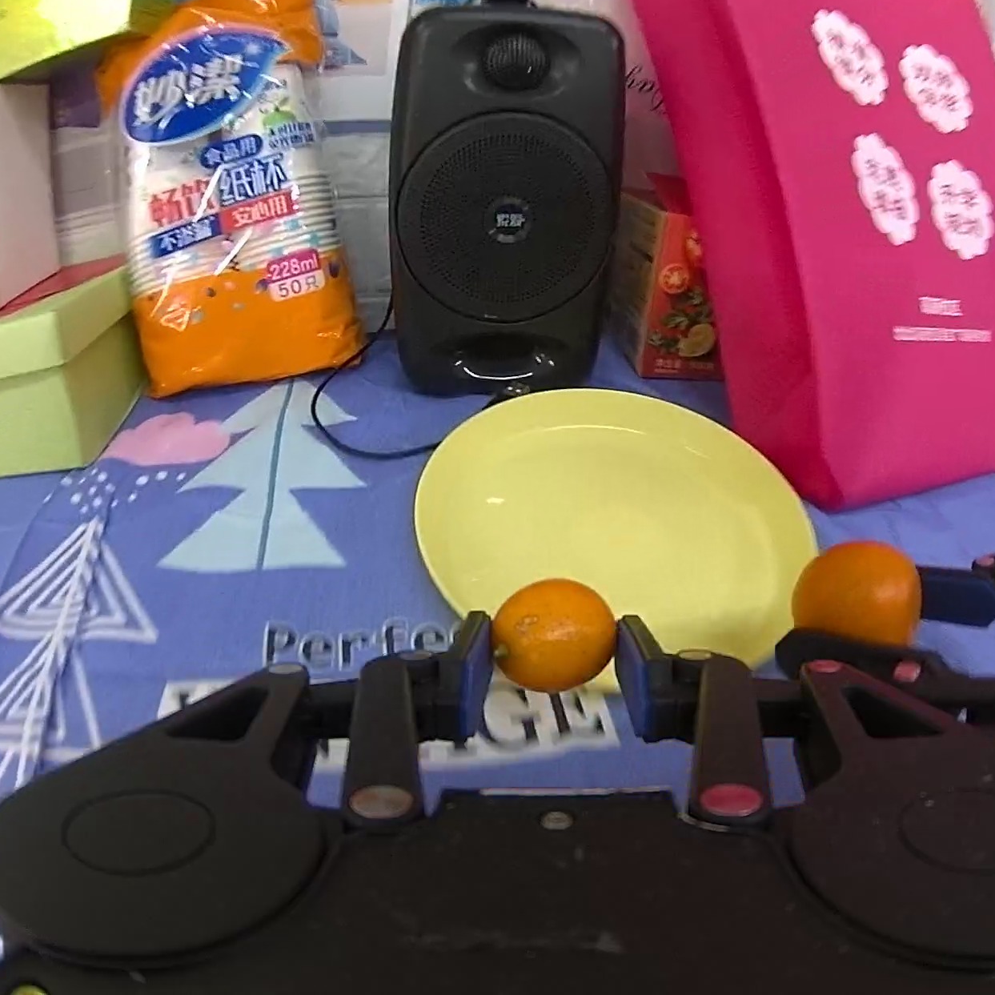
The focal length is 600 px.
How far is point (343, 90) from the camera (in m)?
0.324
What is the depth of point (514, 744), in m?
0.196
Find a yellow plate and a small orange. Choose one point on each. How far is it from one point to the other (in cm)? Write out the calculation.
Yellow plate: pixel (611, 498), depth ≈ 29.5 cm
Small orange: pixel (555, 635), depth ≈ 13.7 cm
Offset across the image ≈ 4.0 cm
Depth offset = 29.5 - 13.7 = 15.8 cm
Distance = sqrt(offset across the image^2 + depth offset^2) = sqrt(4.0^2 + 15.8^2) = 16.3 cm
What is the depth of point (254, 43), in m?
0.247
